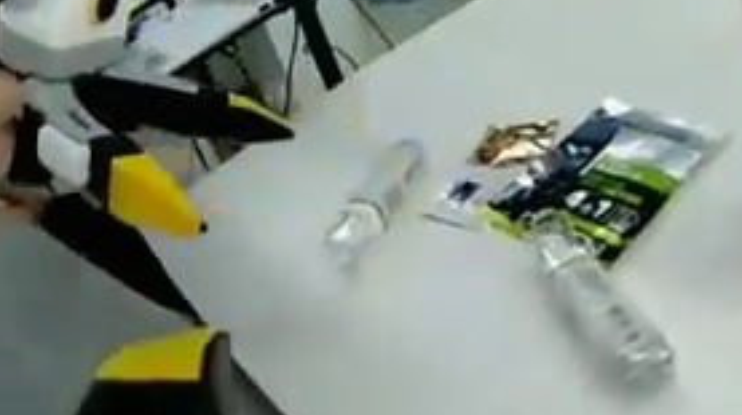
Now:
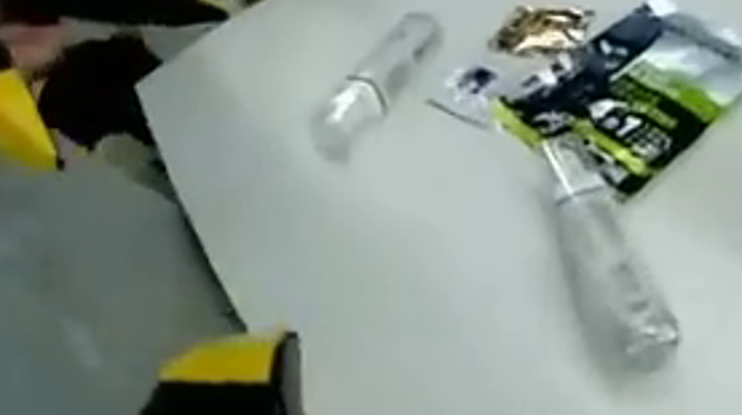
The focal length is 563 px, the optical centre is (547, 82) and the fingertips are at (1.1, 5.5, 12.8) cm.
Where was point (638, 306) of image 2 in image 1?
[631, 337]
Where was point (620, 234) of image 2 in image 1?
[606, 288]
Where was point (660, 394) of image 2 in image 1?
[664, 412]
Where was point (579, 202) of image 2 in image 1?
[566, 271]
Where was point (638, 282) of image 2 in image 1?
[629, 318]
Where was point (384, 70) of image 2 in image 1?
[380, 192]
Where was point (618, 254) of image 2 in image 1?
[608, 302]
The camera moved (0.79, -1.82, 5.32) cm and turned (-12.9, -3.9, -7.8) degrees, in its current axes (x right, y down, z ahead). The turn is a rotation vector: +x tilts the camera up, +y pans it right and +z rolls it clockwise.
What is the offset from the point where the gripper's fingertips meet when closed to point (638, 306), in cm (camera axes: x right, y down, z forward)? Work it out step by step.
Match in image 1: (631, 337)
Lens distortion: too large to triangulate
Depth by eye ≈ 20.0 cm
Right of the camera ≈ 3.5 cm
Down from the camera ≈ 8.6 cm
From the fingertips = (right, down, depth) - fingertips = (3.5, 8.6, 20.0) - (1.1, 5.5, 12.8) = (2.4, 3.1, 7.2) cm
Between the fingers? no
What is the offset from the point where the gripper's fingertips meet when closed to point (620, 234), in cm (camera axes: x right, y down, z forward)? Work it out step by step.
Match in image 1: (606, 288)
Lens distortion: too large to triangulate
Depth by eye ≈ 23.3 cm
Right of the camera ≈ 3.1 cm
Down from the camera ≈ 6.5 cm
From the fingertips = (right, down, depth) - fingertips = (3.1, 6.5, 23.3) - (1.1, 5.5, 12.8) = (2.0, 1.0, 10.5) cm
Between the fingers? no
